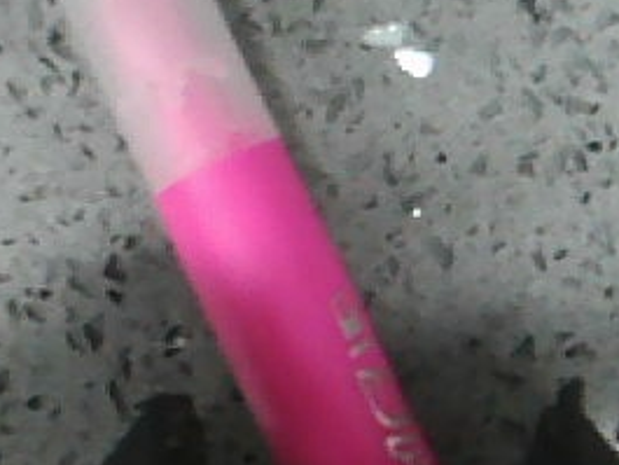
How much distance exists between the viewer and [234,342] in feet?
0.38

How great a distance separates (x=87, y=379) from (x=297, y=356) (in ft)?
0.09

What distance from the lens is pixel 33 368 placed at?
5.10 inches

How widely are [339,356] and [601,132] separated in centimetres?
4.1

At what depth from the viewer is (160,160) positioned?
0.12m

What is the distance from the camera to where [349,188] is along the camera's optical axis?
130 mm

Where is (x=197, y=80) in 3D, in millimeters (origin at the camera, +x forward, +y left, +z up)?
(117, 11, 15)

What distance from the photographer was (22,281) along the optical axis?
0.13 metres

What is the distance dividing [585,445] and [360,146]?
0.04 m

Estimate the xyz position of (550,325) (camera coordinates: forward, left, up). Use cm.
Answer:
(12.9, -2.7, -1.0)

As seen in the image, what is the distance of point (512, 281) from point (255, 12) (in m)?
0.04

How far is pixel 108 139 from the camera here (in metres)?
0.13

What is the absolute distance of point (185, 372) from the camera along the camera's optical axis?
0.13m

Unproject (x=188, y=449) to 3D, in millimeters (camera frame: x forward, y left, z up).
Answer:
(105, 11, -19)

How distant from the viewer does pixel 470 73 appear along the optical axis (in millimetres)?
130

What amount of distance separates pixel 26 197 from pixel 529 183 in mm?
56

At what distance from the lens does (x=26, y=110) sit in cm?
13.0

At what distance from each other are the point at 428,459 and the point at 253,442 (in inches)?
0.83
